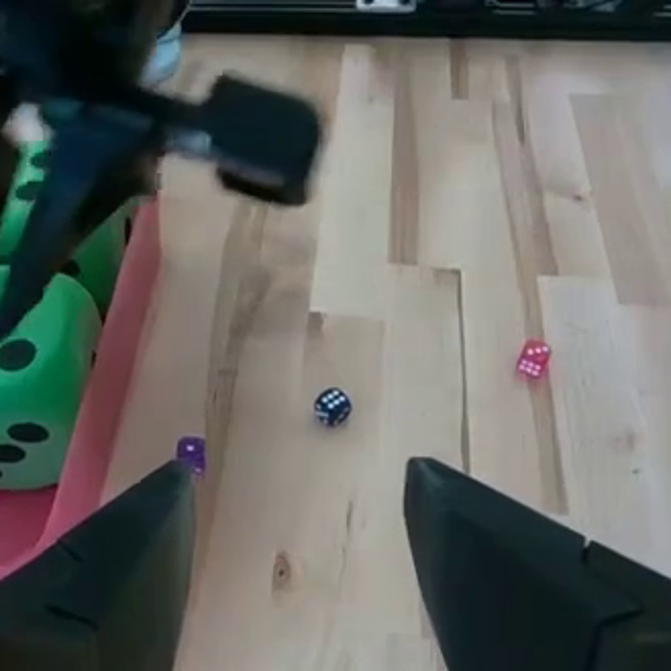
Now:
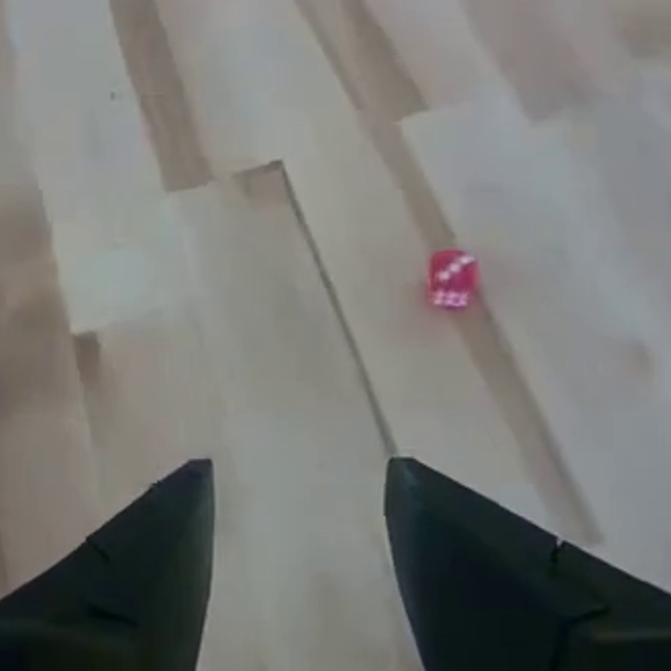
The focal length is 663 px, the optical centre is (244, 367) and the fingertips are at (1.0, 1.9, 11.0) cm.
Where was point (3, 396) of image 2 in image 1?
[261, 325]
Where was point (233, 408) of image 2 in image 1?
[387, 379]
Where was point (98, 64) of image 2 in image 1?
[374, 184]
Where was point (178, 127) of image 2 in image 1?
[408, 232]
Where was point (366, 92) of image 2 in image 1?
[525, 256]
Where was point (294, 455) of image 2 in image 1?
[412, 413]
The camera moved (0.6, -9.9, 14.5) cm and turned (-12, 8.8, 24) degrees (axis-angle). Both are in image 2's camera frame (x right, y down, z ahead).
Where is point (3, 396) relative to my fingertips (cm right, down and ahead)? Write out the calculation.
Same point in image 1: (261, 325)
Lens distortion: small
Without the rotation = (261, 325) rotated by (12, -8.8, -24) degrees = (111, 203)
Shift in y = 203 - 396 = -193 px
Pixels from centre = 203 - 367 = -164 px
Depth = (focal length × move down - pixels from centre × move ahead) / shift = (663 × (-9.9) - (-164) × 14.5) / (-193) = (-6563.7 - (-2378)) / (-193) = -4185.7 / (-193) = 21.7 cm
Right of the camera = (x - centre x) × depth / focal length = (3 - 244) × 21.7 / 663 = -7.9 cm
Down from the camera = (y - centre y) × depth / focal length = (396 - 367) × 21.7 / 663 = 0.9 cm
From the fingertips = (right, down, depth) - fingertips = (-7.9, 0.9, 21.7) - (1.0, 1.9, 11.0) = (-8.9, -1.0, 10.7) cm
Would the fingertips close on that exact spot? no
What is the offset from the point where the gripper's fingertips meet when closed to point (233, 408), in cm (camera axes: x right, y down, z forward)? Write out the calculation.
Same point in image 1: (387, 379)
Lens distortion: small
Without the rotation = (387, 379) rotated by (12, -8.8, -24) degrees = (251, 205)
Shift in y = 205 - 408 = -203 px
Pixels from centre = 205 - 367 = -162 px
Depth = (focal length × move down - pixels from centre × move ahead) / shift = (663 × (-9.9) - (-162) × 14.5) / (-203) = (-6563.7 - (-2349)) / (-203) = -4214.7 / (-203) = 20.8 cm
Right of the camera = (x - centre x) × depth / focal length = (233 - 244) × 20.8 / 663 = -0.3 cm
Down from the camera = (y - centre y) × depth / focal length = (408 - 367) × 20.8 / 663 = 1.3 cm
From the fingertips = (right, down, depth) - fingertips = (-0.3, 1.3, 20.8) - (1.0, 1.9, 11.0) = (-1.3, -0.6, 9.8) cm
Would the fingertips close on that exact spot? no
